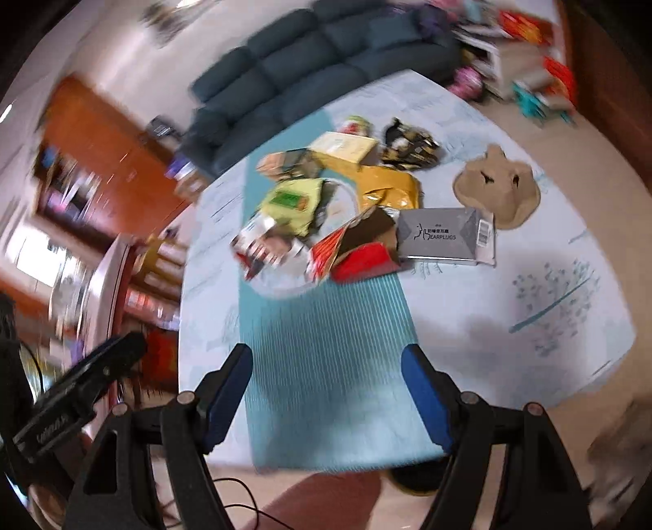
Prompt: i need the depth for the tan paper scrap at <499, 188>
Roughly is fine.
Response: 192 millimeters

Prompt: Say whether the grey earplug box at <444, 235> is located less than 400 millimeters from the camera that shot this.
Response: yes

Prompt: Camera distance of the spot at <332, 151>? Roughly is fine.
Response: 325 millimeters

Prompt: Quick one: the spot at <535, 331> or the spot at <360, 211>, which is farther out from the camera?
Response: the spot at <360, 211>

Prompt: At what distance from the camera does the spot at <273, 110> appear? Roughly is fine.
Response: 1353 millimeters

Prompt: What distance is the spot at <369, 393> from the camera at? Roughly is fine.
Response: 220 millimeters

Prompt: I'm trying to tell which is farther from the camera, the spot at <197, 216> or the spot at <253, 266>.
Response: the spot at <197, 216>

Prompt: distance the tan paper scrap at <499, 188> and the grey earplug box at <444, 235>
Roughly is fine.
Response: 80 millimeters

